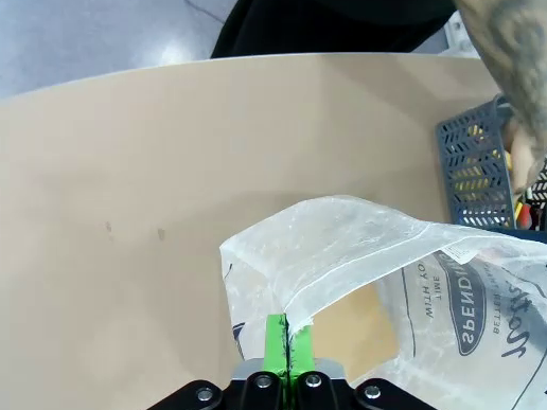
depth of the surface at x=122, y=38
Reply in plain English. It's roughly 1237 millimetres from the lens.
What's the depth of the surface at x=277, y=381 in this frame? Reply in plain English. It's roughly 102 millimetres from the lens.
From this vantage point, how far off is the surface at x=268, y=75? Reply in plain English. Close to 452 millimetres.
